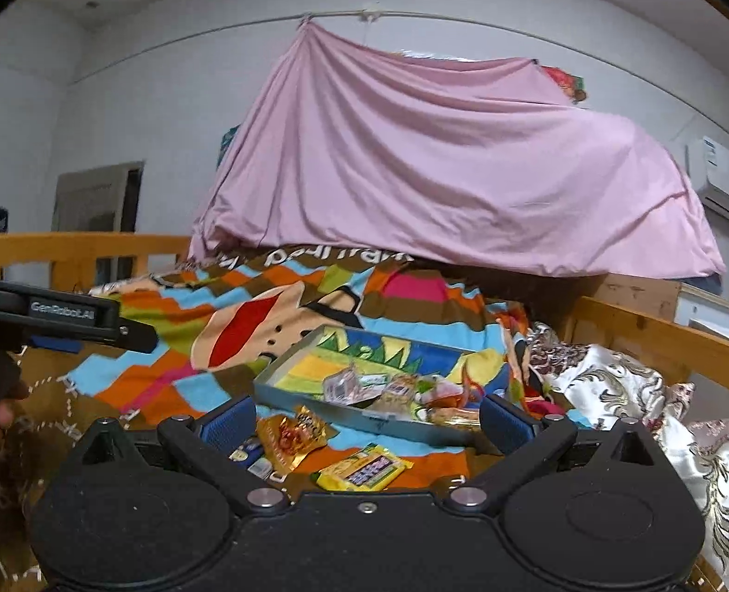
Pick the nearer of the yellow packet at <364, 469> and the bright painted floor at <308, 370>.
That's the yellow packet.
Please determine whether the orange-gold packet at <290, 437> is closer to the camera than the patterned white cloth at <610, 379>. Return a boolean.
true
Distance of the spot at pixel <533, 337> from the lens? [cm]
Close to 68.6 cm.
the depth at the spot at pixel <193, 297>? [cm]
63.3 cm from the camera.
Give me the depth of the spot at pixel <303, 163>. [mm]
It's 1062 mm away.
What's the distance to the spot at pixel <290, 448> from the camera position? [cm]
It's roughly 33.5 cm from the lens.
